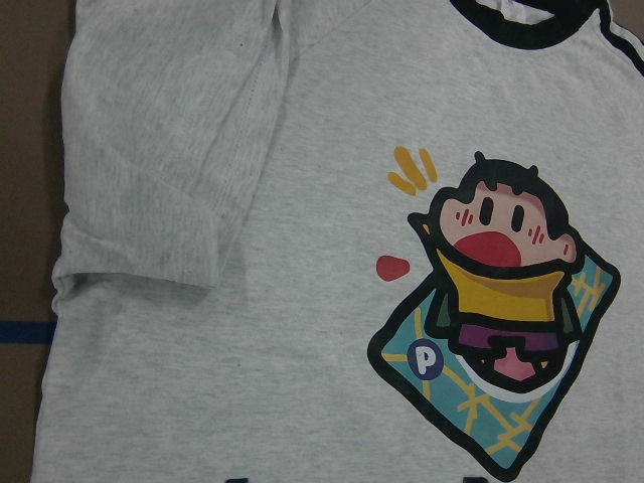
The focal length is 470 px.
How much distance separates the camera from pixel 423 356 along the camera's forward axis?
0.288m

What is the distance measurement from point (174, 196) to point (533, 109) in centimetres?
27.3

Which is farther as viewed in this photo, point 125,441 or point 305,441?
point 305,441

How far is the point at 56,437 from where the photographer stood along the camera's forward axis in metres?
0.210

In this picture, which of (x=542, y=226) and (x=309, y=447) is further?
(x=542, y=226)

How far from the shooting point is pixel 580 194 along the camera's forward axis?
0.358 meters

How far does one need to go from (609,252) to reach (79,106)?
373 millimetres

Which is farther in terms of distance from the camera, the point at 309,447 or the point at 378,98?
the point at 378,98

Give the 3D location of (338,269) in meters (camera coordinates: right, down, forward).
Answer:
(0.009, 0.015, 0.274)

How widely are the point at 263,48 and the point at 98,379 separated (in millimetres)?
200

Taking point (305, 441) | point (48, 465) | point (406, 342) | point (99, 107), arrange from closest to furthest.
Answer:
point (48, 465) < point (99, 107) < point (305, 441) < point (406, 342)

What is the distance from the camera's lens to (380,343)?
0.278 m

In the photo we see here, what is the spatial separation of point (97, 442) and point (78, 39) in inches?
7.79

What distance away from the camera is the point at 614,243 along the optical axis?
0.366 m

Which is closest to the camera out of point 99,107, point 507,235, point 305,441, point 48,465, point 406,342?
point 48,465

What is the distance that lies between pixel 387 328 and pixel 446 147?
12.9 centimetres

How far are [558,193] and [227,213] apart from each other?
0.248 metres

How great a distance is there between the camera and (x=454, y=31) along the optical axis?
330mm

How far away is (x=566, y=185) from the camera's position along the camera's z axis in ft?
1.162

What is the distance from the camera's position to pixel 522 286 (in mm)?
325

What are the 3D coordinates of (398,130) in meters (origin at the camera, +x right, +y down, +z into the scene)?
(0.049, -0.074, 0.303)

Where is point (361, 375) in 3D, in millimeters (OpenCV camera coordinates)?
(23, 76, 269)

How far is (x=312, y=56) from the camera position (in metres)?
0.286
